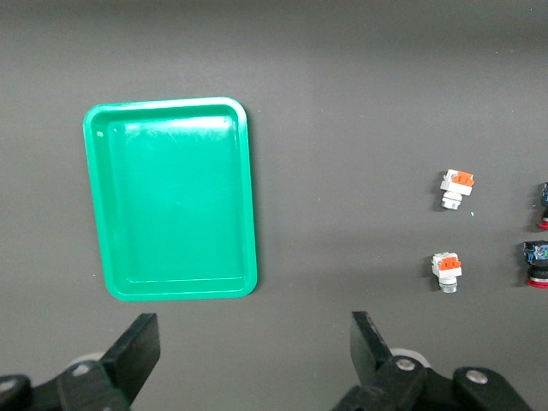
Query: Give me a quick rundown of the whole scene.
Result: An empty green tray sits on a plain grey surface, left of centre. On the right are two small white and orange parts, with two dark parts with red bases cut off at the right edge. Black gripper fingers come in from the bottom.
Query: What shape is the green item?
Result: Rectangular with rounded corners
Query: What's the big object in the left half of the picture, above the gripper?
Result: A shallow plastic tray
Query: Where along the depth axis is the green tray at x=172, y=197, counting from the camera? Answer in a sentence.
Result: The scene depth at the green tray at x=172, y=197 is 57.0 cm.
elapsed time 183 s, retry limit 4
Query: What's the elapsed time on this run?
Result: The elapsed time is 183 s.
